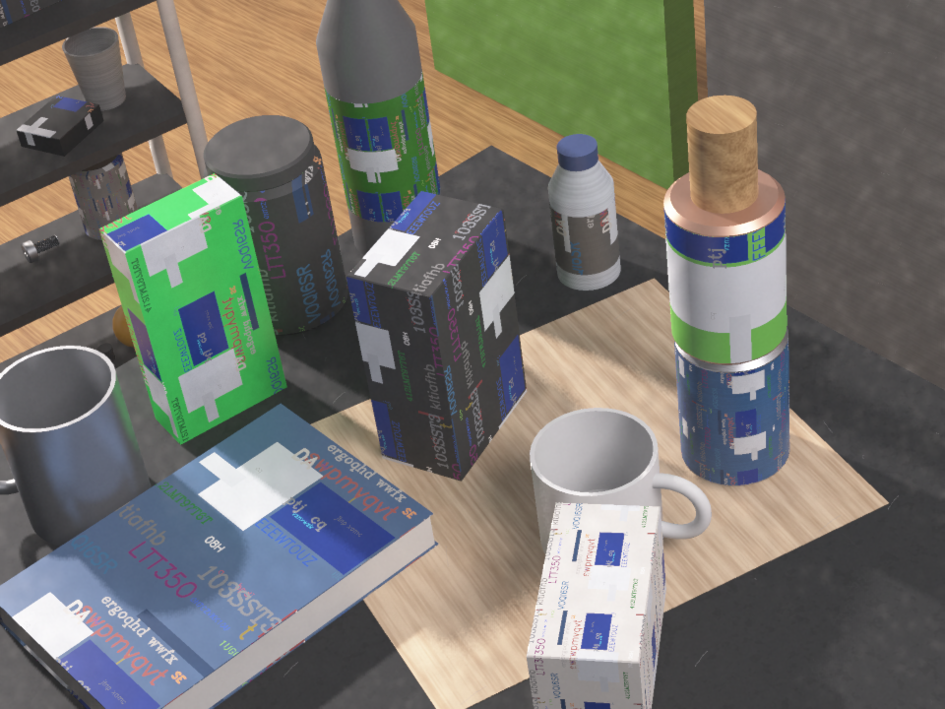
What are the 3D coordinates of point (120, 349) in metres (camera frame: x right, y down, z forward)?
(-0.517, -0.008, 2.808)

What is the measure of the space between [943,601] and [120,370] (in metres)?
0.640

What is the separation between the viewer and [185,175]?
124.84 inches

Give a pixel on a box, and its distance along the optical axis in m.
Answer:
(195, 306), 1.332 m

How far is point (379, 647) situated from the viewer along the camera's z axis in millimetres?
1216

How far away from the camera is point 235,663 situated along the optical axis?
1.191 metres

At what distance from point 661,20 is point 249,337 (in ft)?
5.059

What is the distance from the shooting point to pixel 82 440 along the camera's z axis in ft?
4.139

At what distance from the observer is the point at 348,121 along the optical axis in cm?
144.6

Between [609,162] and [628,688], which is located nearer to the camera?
[628,688]

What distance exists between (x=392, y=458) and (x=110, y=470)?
0.641 ft

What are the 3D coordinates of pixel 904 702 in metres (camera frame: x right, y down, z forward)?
(0.257, 0.207, 1.135)

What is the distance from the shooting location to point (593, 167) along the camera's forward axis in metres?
1.414

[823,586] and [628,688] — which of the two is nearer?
[628,688]

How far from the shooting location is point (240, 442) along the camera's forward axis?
4.382 feet

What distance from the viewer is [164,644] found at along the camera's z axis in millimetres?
1198

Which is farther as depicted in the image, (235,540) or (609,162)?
(609,162)

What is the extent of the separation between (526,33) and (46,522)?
6.230ft
